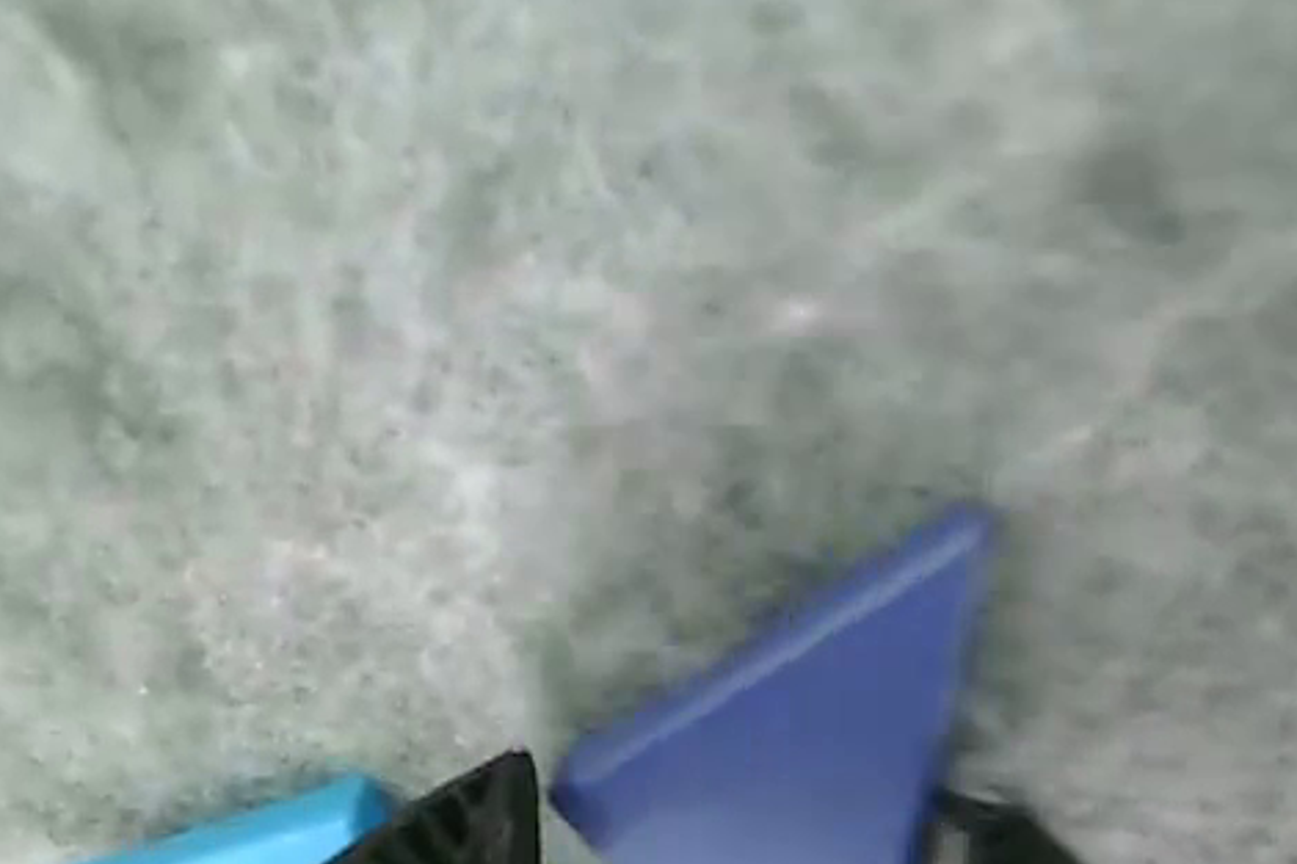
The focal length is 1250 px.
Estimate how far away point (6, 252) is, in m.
0.101
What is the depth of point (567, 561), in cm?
11.2
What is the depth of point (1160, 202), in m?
0.093
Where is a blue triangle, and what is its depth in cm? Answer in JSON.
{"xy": [757, 801], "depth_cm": 11.4}
